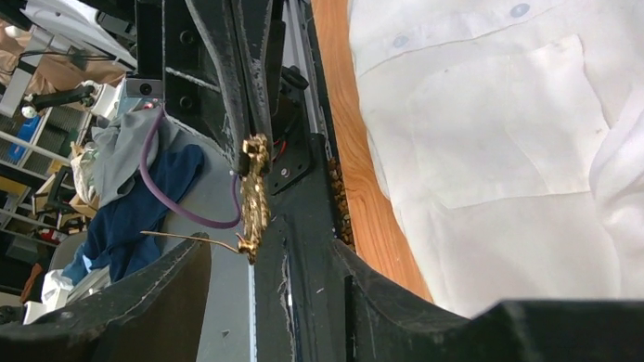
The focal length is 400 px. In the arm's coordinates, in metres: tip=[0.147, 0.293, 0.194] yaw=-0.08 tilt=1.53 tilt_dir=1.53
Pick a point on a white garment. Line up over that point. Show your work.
White garment: pixel (506, 59)
Spot straight below the gripper: (265, 242)
Error right in the image ≈ 0.088 m
Error up in the image ≈ 0.166 m
Image right, in the arm's axes = (cos(yaw), sin(yaw)) = (cos(-0.08), sin(-0.08)) = (0.997, -0.080)
Image up, in the arm's axes = (-sin(yaw), cos(yaw)) = (0.080, 0.997)
Move = error right * image right + error up * image up = 0.088 * (0.997, -0.080) + 0.166 * (0.080, 0.997) = (0.101, 0.158) m
Target = tip + move = (0.147, 0.293) + (0.101, 0.158) = (0.248, 0.451) m
Length of the move = sqrt(0.101^2 + 0.158^2) = 0.188 m
Lined up already (within 0.02 m)? 0.188 >= 0.02, so no
